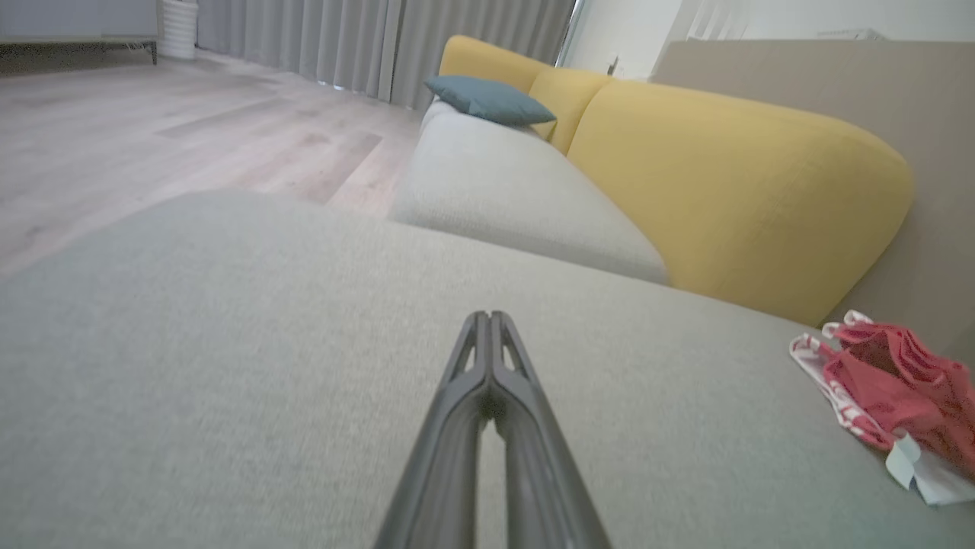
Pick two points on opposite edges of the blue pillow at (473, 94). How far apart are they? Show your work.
Physical span ≈ 64.3 cm
Opposite edges: (426, 80), (554, 119)
Span in the image = sqrt((554 - 426)^2 + (119 - 80)^2) = 134 px
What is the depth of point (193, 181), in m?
1.158
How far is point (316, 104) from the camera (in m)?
2.524
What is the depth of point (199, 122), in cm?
159.4
